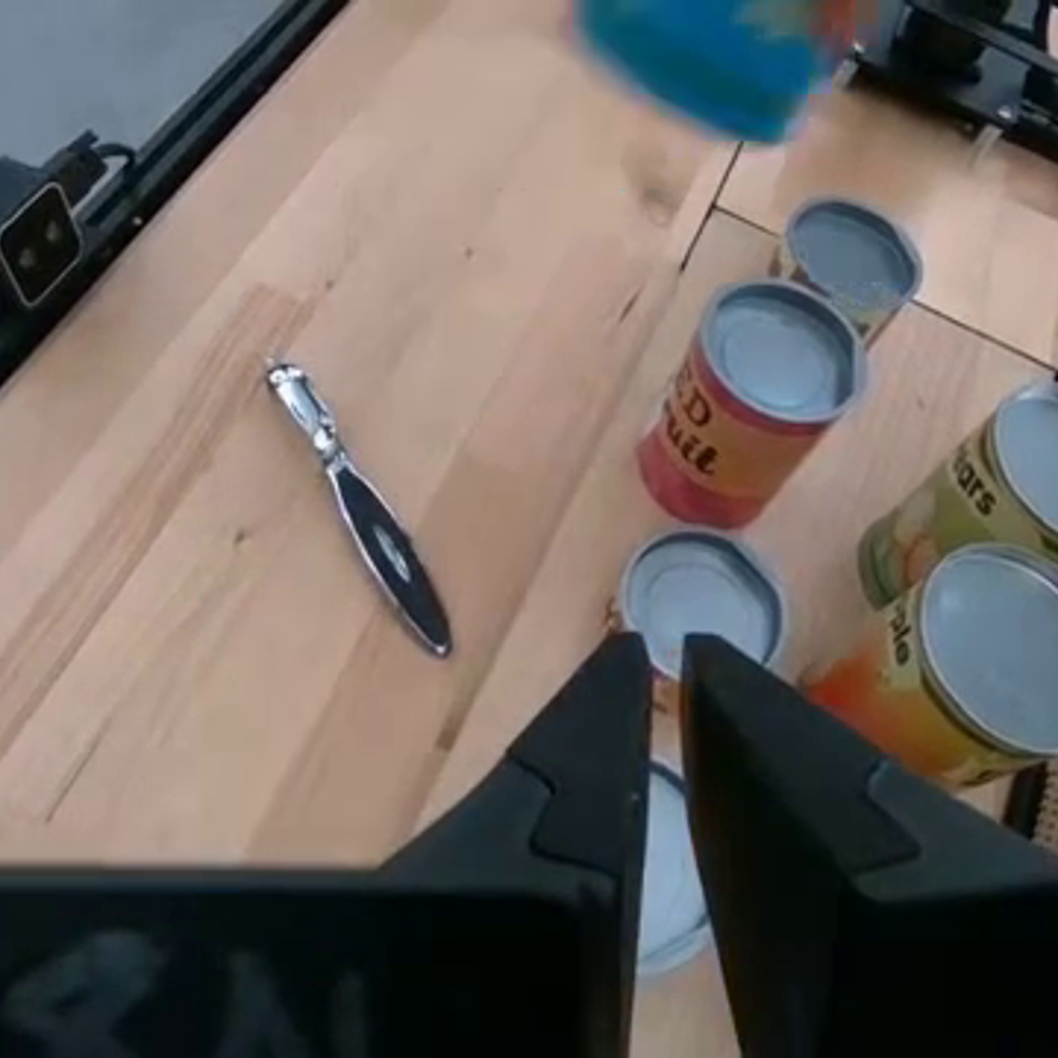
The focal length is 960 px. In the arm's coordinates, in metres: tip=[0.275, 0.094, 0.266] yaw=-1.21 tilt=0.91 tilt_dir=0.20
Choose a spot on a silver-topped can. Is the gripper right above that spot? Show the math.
Silver-topped can: pixel (844, 254)
Spot straight below the gripper: (440, 968)
Offset right in the image ≈ 0.148 m
Offset up in the image ≈ 0.279 m
Image right, in the arm's axes = (cos(yaw), sin(yaw)) = (cos(-1.21), sin(-1.21)) = (0.353, -0.936)
Image up, in the arm's axes = (-sin(yaw), cos(yaw)) = (0.936, 0.353)
Move = offset right × image right + offset up × image up = 0.148 × (0.353, -0.936) + 0.279 × (0.936, 0.353) = (0.313, -0.040) m
Target = tip + move = (0.275, 0.094) + (0.313, -0.040) = (0.588, 0.054) m
Length of the move = √(0.313² + (-0.040)²) = 0.316 m
Lined up (within 0.02 m)? 0.316 ≥ 0.02, so no
